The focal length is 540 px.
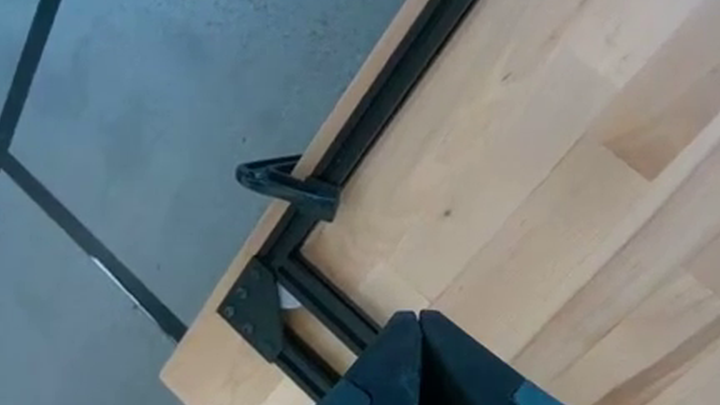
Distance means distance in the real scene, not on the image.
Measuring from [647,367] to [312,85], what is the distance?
3.560 feet

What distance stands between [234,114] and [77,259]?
2.507 ft

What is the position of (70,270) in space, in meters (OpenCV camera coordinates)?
(-0.927, 0.221, 1.717)

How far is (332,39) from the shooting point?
4.152 ft

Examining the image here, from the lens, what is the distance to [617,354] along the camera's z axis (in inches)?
13.03

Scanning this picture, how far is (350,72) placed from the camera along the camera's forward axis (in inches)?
49.59

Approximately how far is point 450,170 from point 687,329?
0.172 meters

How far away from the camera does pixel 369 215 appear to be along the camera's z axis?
0.381 meters

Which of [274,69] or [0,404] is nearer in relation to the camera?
[274,69]

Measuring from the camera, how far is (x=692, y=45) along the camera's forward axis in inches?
11.62

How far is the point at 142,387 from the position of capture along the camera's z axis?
1.672 m

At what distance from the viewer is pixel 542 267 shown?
1.121ft

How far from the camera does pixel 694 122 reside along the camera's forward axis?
0.983 feet

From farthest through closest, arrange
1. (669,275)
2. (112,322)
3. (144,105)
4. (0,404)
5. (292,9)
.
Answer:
1. (0,404)
2. (112,322)
3. (144,105)
4. (292,9)
5. (669,275)

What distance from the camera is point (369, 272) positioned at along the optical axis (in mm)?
388

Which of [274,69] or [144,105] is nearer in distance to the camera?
[274,69]

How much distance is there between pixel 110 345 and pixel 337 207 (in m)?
1.589

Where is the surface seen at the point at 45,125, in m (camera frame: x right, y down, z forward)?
(-0.961, -0.232, 1.666)

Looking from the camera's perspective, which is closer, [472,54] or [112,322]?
[472,54]

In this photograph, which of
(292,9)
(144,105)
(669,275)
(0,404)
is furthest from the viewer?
(0,404)

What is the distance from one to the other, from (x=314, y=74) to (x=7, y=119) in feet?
3.604

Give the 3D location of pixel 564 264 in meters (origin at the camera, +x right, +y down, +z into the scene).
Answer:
(0.129, 0.039, 0.336)

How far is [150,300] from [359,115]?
143.3 centimetres
